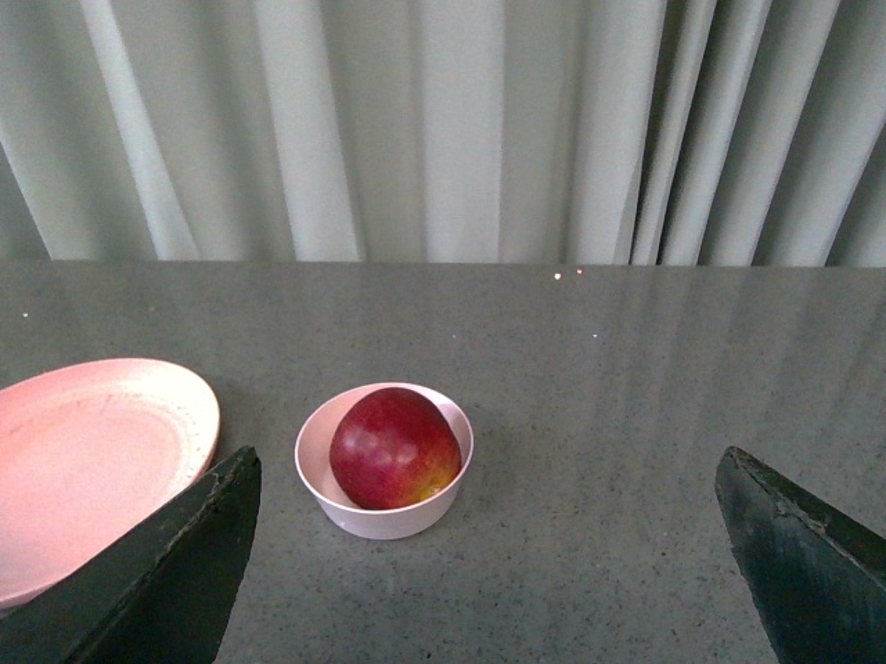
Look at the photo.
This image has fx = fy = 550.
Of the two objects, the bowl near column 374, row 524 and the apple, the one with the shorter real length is the apple.
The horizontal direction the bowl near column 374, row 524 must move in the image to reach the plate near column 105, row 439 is left.
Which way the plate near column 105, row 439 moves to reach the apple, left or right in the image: right.
